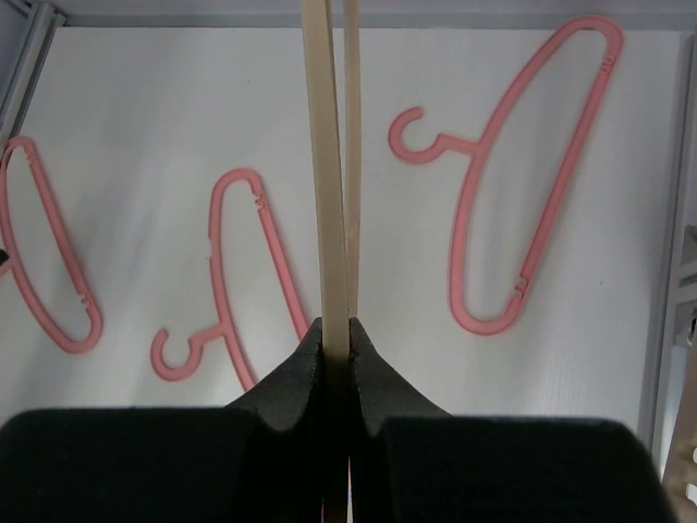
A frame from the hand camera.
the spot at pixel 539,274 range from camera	18.9 in
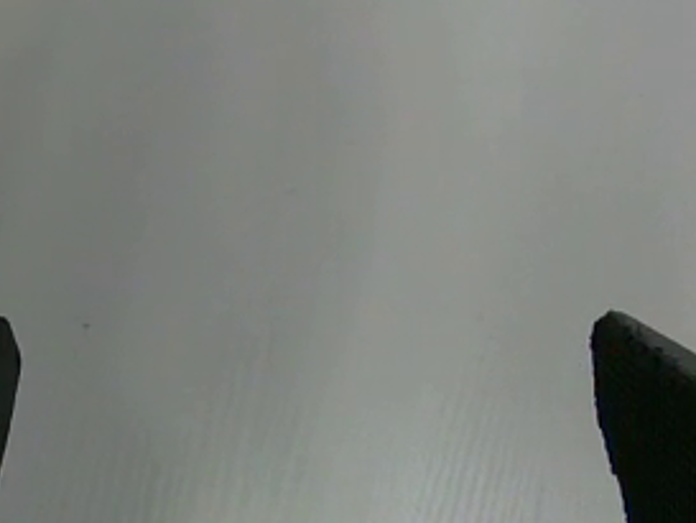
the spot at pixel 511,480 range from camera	14.9 in
